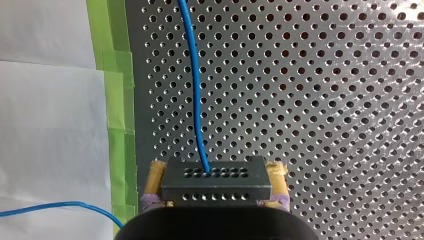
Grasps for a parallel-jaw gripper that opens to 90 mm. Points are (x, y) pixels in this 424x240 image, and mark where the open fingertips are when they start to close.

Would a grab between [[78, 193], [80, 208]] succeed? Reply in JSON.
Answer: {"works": true}

